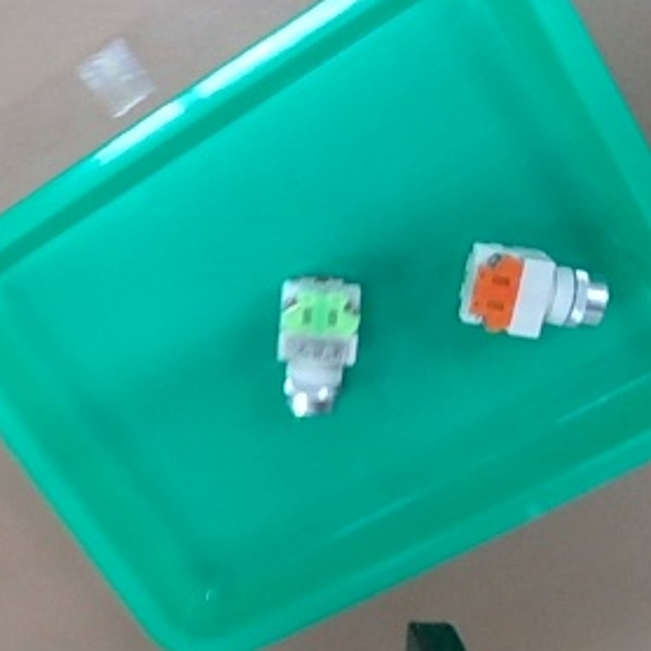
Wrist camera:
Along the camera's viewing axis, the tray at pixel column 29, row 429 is 45.8 cm out.
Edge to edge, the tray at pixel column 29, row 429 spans 32.7 cm.
